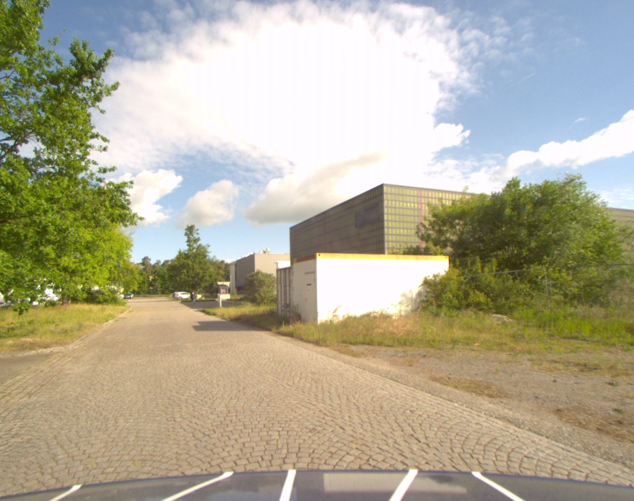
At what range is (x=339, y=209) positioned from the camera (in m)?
39.6

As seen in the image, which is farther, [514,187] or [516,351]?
[514,187]

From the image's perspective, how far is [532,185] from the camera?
19841 millimetres

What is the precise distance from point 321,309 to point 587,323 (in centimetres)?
844

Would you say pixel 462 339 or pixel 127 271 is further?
pixel 127 271

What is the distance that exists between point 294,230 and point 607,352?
43.9 m

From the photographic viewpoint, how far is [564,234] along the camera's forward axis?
52.9 feet

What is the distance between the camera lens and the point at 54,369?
25.4 feet

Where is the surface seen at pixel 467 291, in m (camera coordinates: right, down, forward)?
(6.00, 1.74, 14.85)

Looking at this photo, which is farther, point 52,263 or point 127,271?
point 127,271

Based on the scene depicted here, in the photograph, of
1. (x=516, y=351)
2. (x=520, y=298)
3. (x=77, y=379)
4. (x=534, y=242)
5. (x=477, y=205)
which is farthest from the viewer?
(x=477, y=205)

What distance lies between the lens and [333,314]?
13132 mm

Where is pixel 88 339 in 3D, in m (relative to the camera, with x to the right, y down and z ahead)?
(-8.29, 3.21, 12.16)

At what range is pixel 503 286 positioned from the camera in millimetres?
16009

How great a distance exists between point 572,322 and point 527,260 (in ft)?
18.2

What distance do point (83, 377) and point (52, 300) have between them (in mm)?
4094

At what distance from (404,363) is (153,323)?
51.9 feet

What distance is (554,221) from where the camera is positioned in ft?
57.3

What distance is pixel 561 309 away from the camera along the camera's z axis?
13.9 meters

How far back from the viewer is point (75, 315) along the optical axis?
18317 millimetres

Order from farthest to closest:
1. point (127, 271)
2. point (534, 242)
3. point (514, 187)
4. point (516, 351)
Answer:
point (127, 271)
point (514, 187)
point (534, 242)
point (516, 351)

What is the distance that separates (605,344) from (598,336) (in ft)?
7.06

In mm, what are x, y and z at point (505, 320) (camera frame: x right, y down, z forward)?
(6438, 2460, 12619)
